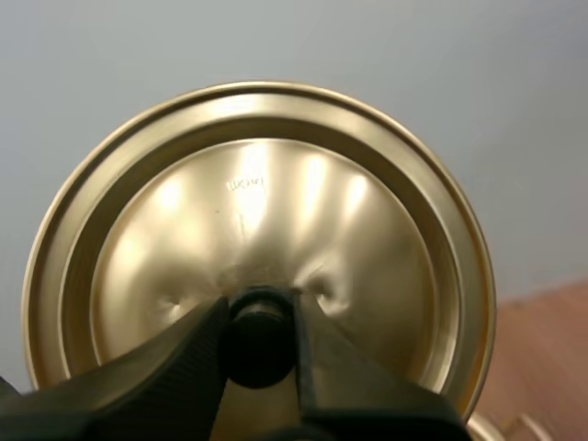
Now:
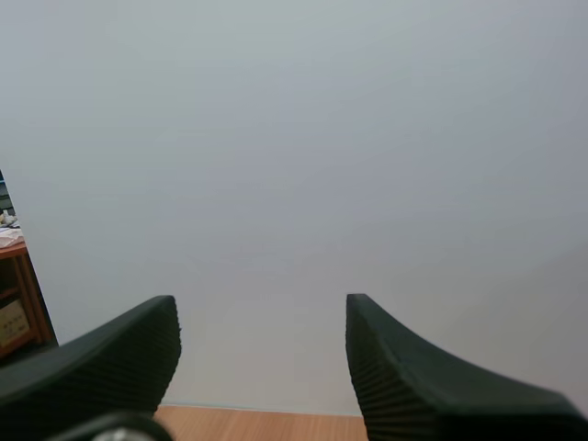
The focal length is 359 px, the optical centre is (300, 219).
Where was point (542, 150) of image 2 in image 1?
[436, 88]
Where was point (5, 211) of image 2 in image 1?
out of view
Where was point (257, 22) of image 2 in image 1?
[100, 13]
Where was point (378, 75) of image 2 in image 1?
[257, 47]
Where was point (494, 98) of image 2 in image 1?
[380, 46]
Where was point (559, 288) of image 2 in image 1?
[474, 209]
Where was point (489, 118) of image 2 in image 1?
[379, 67]
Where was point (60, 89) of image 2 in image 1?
out of view
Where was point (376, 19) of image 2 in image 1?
out of view
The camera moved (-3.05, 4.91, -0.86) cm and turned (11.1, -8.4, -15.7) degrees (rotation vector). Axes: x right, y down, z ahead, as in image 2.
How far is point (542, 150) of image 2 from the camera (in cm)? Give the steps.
In image 1: (436, 88)
Lens distortion: small
Without the rotation = (436, 88) rotated by (-11.1, 8.4, 15.7) degrees = (515, 205)
Parallax in y = 205 - 150 = 55 px
Pixels from centre = 205 - 219 = -14 px
Depth = (focal length * move down - pixels from centre * move ahead) / parallax = (359 * 4.91 - (-14) * (-0.86)) / 55 = (1762.69 - 12.04) / 55 = 1750.65 / 55 = 31.8 cm
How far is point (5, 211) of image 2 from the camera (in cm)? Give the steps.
In image 1: out of view, so can't triangulate
Estimated depth ≈ 189.5 cm
